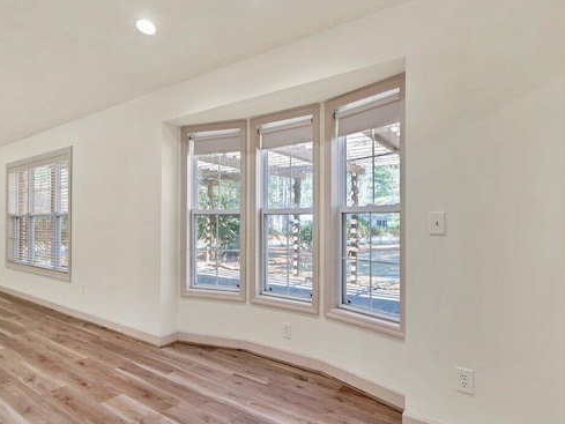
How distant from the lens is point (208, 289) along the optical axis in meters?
3.44

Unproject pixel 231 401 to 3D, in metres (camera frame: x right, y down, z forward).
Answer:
(-0.35, 1.28, 2.32)

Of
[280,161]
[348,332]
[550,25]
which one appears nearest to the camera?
[550,25]

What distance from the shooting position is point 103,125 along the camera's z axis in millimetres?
3926

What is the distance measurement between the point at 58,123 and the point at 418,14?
4.40 metres

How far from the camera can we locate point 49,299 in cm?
465

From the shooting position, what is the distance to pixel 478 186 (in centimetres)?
191

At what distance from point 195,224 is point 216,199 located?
36 centimetres

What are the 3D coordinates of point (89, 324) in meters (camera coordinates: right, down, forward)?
(-2.29, 1.33, 3.95)

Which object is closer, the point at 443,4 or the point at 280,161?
the point at 443,4

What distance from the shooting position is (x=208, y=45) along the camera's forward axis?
265 centimetres

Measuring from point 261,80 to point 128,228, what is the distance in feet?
6.83

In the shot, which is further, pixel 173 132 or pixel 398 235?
pixel 173 132

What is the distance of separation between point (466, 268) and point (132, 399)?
225 centimetres

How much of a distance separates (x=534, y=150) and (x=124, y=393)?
2858mm

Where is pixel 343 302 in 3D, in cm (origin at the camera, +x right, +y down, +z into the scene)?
(47, 71, 280)

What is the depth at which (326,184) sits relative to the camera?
2810 millimetres

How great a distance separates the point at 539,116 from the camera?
1782 mm

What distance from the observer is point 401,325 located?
2.30 metres

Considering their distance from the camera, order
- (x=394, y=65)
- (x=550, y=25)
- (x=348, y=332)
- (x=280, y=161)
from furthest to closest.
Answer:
(x=280, y=161)
(x=348, y=332)
(x=394, y=65)
(x=550, y=25)

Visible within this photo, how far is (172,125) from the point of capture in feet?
11.2

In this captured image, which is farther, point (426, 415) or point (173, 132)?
point (173, 132)

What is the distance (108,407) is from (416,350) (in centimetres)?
196
